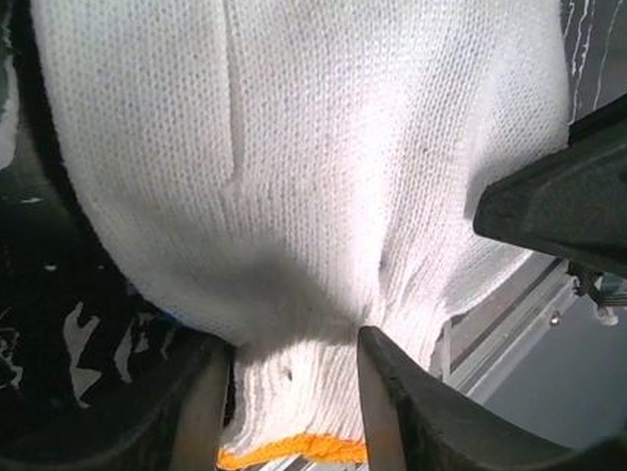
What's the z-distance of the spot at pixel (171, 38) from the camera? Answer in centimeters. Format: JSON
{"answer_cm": 9.8}

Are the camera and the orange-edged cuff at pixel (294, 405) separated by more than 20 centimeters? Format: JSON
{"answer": false}

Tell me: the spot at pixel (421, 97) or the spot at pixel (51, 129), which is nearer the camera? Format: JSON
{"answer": "spot at pixel (51, 129)"}

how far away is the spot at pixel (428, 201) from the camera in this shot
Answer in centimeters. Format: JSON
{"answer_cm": 13.8}

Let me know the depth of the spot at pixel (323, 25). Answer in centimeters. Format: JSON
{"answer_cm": 11.0}

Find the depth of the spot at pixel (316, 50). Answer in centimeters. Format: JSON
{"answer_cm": 10.9}

